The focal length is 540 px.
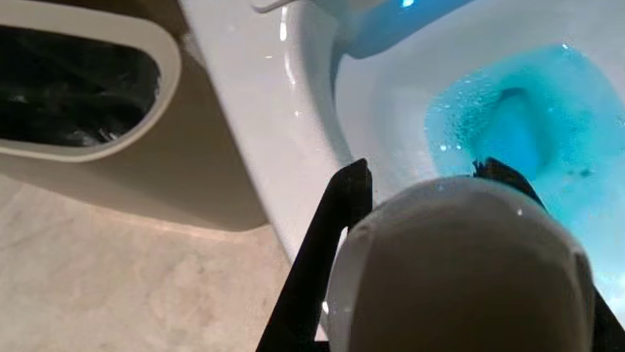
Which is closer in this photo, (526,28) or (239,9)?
(239,9)

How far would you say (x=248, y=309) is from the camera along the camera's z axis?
0.679 meters

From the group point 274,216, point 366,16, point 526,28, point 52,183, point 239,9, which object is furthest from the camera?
point 52,183

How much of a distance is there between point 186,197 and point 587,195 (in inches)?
15.26

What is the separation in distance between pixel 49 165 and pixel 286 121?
11.39 inches

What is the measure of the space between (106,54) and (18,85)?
13.0cm

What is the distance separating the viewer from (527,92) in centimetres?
47.2

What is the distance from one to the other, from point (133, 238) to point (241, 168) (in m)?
0.260

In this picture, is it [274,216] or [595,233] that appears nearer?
[274,216]

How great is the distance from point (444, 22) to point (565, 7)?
0.103m

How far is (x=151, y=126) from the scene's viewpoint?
43.4 centimetres

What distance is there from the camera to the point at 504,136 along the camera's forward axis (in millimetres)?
478

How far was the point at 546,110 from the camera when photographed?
0.458 m

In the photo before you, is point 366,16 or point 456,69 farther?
point 456,69

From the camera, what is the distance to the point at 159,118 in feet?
1.433

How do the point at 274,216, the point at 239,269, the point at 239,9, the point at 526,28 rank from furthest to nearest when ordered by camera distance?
the point at 239,269 → the point at 526,28 → the point at 239,9 → the point at 274,216

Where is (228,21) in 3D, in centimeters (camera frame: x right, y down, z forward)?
(-4.5, -8.4, 30.7)

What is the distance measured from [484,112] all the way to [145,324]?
500mm

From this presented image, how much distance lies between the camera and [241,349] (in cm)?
66.7

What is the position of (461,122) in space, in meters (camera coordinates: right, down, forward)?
(0.133, -0.048, 0.470)

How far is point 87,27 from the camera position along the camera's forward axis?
50.2 centimetres

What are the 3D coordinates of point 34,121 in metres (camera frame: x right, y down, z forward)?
(-0.309, -0.059, 0.645)

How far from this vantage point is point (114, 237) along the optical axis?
755mm
